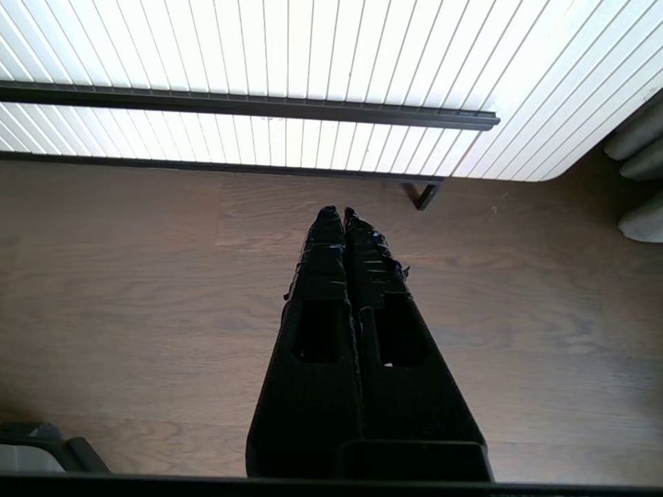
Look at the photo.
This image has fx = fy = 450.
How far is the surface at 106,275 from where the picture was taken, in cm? 67.3 cm
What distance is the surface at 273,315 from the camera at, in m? 0.684 m
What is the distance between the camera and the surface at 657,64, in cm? 43.9 cm
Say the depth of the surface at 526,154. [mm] 582 mm
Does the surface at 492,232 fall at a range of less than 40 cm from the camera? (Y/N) N
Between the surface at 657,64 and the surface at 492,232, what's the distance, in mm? 351 mm
